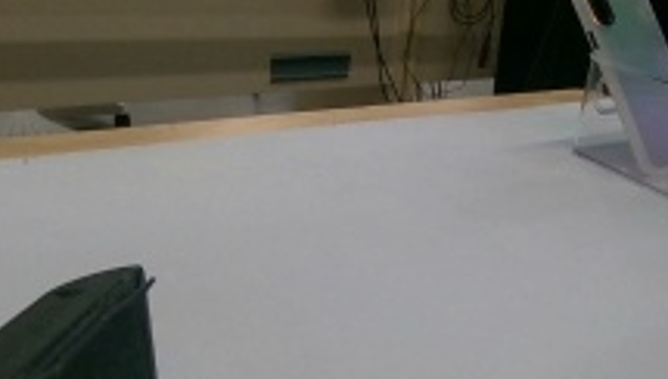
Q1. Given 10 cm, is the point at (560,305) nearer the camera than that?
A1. nope

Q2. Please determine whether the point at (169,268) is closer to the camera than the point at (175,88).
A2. yep

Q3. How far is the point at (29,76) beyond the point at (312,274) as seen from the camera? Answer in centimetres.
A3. approximately 107.4 cm

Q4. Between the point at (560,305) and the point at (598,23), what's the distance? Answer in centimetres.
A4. approximately 25.4 cm

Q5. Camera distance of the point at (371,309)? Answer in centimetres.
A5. approximately 28.7 cm

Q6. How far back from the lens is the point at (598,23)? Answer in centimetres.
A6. approximately 46.9 cm

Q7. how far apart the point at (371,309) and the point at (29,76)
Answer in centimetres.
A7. approximately 128.2 cm

